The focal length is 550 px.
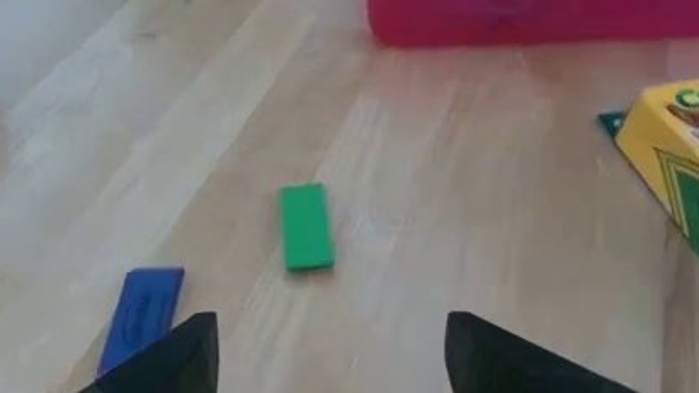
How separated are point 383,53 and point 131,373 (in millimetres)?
268

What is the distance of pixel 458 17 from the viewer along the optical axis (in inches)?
11.90

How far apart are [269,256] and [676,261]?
150mm

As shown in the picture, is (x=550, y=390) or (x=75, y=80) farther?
(x=75, y=80)

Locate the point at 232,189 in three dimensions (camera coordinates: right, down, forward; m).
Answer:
(-0.053, -0.003, 0.246)

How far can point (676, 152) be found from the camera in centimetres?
22.1

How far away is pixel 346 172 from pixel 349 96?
2.24 inches

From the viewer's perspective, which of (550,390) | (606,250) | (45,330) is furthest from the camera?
(606,250)

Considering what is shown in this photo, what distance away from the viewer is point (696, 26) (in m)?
0.305

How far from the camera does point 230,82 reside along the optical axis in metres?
0.304

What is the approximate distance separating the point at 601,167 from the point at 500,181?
4.2cm

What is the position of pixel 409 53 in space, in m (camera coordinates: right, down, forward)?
(0.031, -0.078, 0.315)

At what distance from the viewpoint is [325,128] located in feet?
0.892

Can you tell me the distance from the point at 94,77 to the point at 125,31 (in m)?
0.050

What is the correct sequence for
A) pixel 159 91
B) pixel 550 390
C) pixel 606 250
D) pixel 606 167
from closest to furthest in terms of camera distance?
pixel 550 390 < pixel 606 250 < pixel 606 167 < pixel 159 91

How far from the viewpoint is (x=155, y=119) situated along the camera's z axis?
0.283 metres

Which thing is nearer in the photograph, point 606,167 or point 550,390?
point 550,390

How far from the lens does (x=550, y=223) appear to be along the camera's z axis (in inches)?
8.89

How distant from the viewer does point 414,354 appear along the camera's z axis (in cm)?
18.7

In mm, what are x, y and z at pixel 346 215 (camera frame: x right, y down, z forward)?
(-2, 8, 233)

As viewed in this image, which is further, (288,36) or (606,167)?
(288,36)

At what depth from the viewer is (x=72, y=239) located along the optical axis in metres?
0.227

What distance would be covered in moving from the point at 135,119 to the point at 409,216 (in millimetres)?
155
